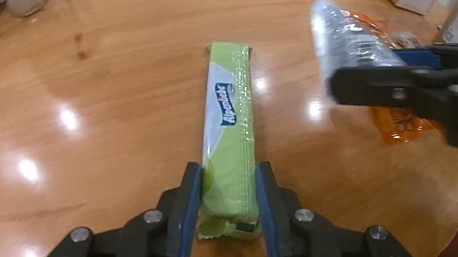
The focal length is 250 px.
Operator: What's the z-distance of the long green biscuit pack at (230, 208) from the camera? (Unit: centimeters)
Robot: Close to 10.9 cm.
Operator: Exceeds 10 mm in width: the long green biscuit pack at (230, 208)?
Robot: yep
